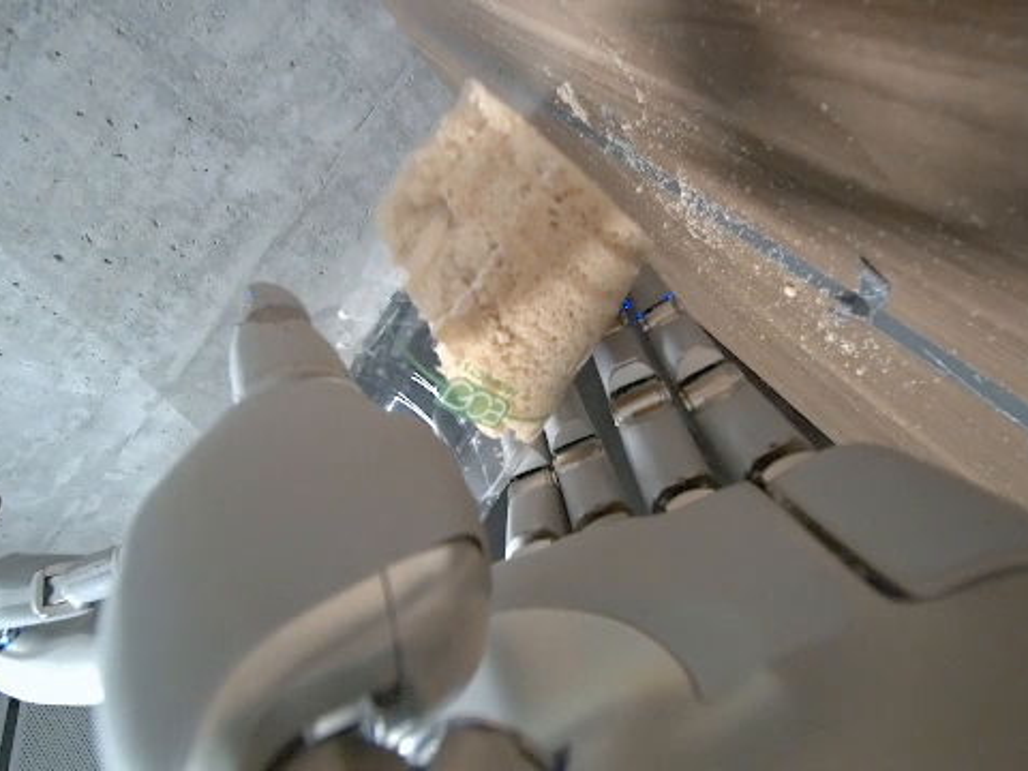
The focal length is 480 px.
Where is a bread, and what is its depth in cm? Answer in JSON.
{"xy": [500, 270], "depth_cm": 11.7}
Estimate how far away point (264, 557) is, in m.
0.047
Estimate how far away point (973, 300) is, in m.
0.141
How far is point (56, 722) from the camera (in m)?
1.113
